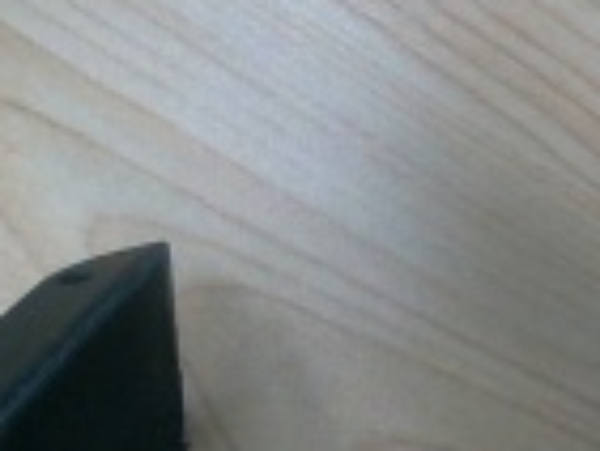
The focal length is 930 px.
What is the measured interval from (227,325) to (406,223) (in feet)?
0.081

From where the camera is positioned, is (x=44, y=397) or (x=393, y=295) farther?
(x=393, y=295)

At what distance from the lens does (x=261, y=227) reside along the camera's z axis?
0.381 ft

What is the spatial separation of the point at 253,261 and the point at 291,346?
0.041 feet

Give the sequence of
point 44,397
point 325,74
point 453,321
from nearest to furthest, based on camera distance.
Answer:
point 44,397, point 453,321, point 325,74

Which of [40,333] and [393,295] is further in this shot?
[393,295]

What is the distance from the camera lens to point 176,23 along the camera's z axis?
0.135m

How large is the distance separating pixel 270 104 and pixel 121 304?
0.052m

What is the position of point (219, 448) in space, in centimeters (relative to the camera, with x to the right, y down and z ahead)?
(-0.8, 2.4, 10.3)

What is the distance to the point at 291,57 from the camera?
0.424ft

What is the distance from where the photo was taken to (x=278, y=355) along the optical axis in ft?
0.353

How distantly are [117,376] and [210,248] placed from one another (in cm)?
3.9

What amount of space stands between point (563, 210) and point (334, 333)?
0.105 ft

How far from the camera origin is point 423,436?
100 mm

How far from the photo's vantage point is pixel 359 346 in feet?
0.349

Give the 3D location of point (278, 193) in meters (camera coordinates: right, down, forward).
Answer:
(-0.002, -0.004, 0.118)

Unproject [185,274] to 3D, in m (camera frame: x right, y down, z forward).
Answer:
(-0.013, 0.006, 0.115)

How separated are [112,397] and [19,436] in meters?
0.014

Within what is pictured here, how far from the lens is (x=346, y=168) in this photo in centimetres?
11.9

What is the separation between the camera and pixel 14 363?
2.75 inches

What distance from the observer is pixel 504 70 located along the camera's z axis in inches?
4.86

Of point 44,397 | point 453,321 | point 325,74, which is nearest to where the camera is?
point 44,397

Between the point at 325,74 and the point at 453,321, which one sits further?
the point at 325,74
